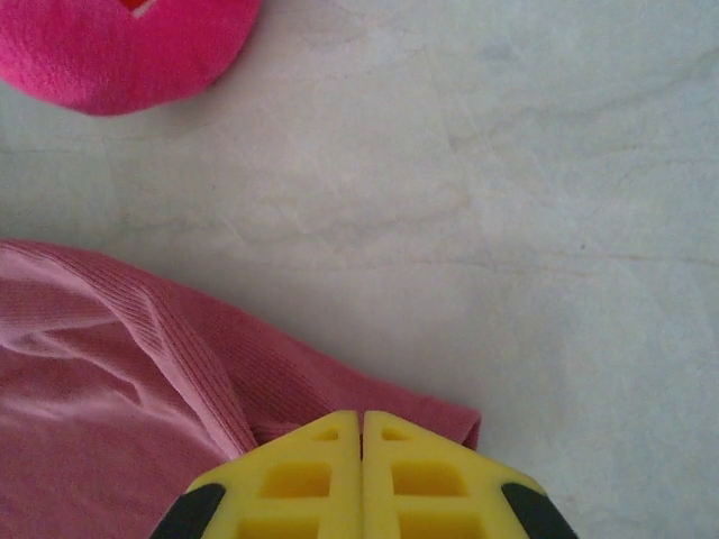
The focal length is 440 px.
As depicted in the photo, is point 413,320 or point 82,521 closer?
point 413,320

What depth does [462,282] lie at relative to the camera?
15.8 cm

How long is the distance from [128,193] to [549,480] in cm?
20.7

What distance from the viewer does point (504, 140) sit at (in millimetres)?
154

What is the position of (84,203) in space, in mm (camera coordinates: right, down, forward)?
(-128, -32, 208)

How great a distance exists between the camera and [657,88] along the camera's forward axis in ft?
0.46

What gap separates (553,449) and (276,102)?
0.17 m

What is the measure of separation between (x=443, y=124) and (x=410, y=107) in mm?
14

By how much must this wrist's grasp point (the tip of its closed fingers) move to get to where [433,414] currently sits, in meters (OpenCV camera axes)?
(0.026, 0.015, 0.062)

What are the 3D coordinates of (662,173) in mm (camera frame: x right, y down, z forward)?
(99, -31, 140)

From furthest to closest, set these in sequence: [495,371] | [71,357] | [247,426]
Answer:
[71,357] > [495,371] > [247,426]

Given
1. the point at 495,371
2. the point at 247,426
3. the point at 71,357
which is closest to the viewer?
the point at 247,426

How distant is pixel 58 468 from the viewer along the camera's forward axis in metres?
0.21

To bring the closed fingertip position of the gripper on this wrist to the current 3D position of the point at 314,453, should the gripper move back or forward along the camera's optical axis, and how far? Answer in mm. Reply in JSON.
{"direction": "back", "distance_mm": 20}

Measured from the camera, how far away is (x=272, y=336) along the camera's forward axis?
164mm

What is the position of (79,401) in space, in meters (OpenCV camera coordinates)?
(-0.122, 0.058, 0.193)

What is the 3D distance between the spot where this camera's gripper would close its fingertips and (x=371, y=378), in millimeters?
71

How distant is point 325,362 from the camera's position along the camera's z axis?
0.16 m

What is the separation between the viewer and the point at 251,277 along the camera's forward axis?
7.20 inches

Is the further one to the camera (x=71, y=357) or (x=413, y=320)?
(x=71, y=357)

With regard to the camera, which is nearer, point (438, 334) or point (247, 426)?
point (247, 426)

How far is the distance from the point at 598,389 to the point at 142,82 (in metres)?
0.18

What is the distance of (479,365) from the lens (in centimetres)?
15.7

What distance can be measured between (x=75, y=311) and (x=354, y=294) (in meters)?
0.11

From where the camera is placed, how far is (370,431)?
0.08 metres

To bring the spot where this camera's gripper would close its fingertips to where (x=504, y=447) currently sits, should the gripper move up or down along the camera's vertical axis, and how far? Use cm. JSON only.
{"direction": "down", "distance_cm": 2.7}

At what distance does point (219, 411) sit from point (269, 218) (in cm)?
8.0
